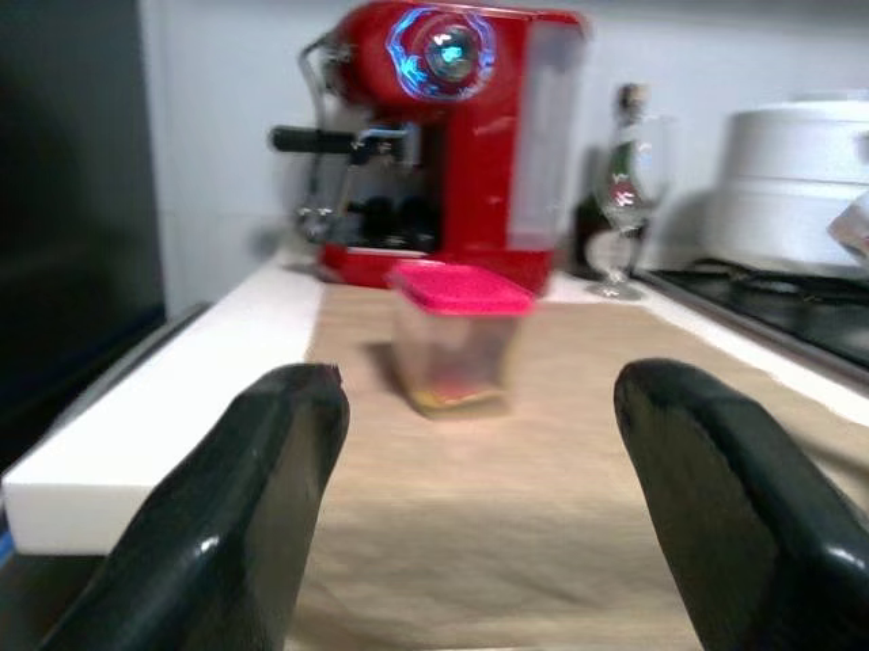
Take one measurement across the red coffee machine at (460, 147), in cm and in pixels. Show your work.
True size ≈ 30.7 cm
Edge pixels: (272, 132), (567, 157)
Apparent size = √((567 - 272)² + (157 - 132)²) = 296 px
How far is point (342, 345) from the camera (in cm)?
38.6
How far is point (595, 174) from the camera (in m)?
0.74
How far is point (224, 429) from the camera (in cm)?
7.2
